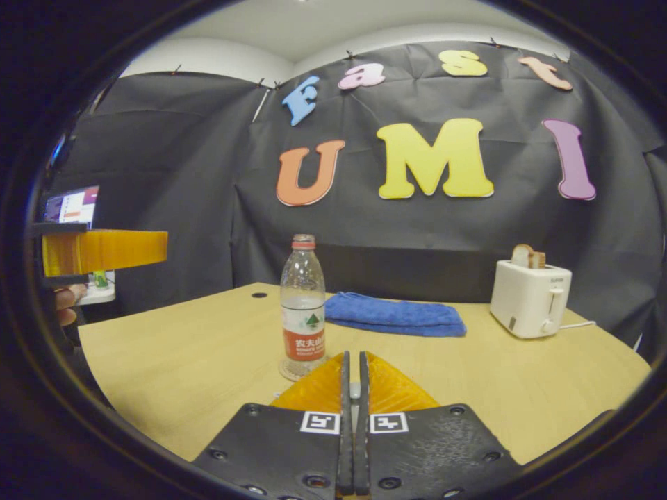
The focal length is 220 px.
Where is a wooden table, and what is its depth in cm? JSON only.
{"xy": [190, 361], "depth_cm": 26.5}
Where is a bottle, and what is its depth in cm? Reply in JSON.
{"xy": [303, 305], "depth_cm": 27.0}
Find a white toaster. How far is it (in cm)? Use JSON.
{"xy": [530, 298], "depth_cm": 32.6}
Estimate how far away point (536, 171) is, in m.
0.433
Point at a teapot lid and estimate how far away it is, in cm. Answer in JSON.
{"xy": [354, 391], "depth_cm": 9.2}
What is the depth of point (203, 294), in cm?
76.9
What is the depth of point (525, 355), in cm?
28.1
